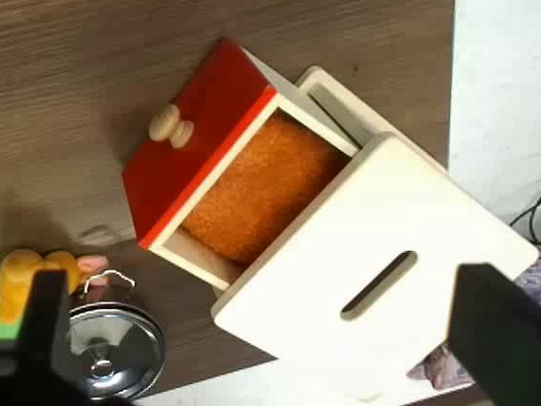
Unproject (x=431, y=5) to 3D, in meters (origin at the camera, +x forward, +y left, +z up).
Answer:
(0.472, -0.099, 0.124)

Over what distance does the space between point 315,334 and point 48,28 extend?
241mm

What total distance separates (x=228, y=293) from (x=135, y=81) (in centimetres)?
14.4

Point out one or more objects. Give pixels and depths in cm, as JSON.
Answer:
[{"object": "shiny lidded pot", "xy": [124, 345], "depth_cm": 49.6}]

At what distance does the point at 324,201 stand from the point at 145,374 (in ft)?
0.704

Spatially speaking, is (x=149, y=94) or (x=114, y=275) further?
(x=114, y=275)

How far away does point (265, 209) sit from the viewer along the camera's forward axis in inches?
16.54

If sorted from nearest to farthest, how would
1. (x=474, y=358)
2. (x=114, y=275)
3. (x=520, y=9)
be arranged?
(x=474, y=358)
(x=114, y=275)
(x=520, y=9)

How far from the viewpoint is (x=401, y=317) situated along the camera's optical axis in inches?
17.50

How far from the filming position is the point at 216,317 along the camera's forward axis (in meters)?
0.406

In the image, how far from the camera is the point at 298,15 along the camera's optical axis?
44.6 centimetres

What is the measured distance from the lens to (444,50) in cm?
49.3

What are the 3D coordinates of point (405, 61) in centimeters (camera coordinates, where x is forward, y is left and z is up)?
(48.8, -8.6, 9.3)

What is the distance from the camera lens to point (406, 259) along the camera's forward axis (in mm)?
432

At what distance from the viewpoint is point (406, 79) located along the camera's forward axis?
1.625 ft

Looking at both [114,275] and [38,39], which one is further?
[114,275]

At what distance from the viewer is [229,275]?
1.380 ft

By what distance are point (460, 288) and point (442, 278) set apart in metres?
0.274
